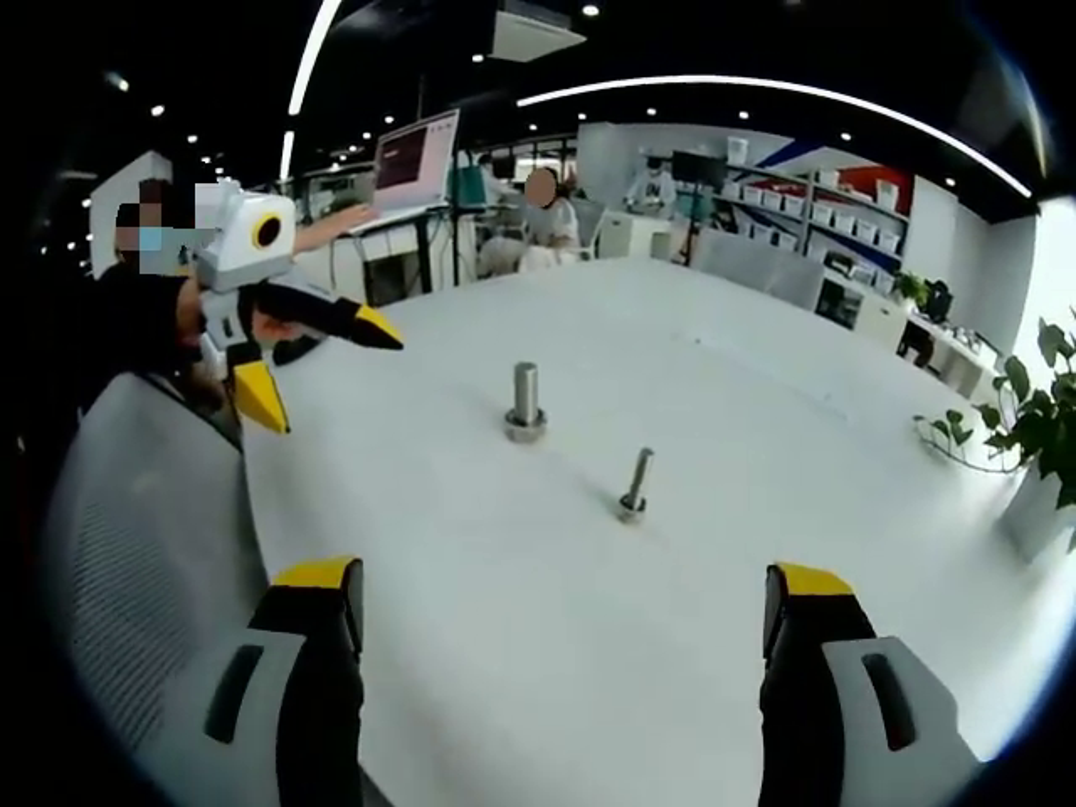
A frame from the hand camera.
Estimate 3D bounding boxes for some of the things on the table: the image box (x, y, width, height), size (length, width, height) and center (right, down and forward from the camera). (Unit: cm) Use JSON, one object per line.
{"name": "silver metal bolt", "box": [620, 447, 34, 76], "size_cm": [1.5, 1.0, 5.7], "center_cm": [6.5, 5.7, 22.0]}

